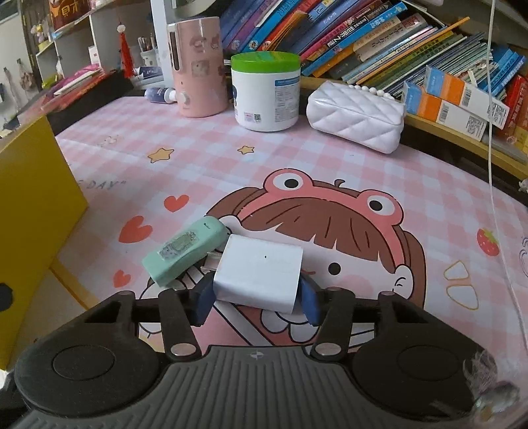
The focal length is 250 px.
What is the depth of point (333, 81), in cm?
37.1
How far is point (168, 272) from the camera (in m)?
0.160
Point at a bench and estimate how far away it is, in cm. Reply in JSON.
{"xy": [330, 172], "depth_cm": 25.5}
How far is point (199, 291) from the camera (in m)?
0.108
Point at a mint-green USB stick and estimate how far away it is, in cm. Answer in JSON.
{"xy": [185, 252], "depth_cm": 16.6}
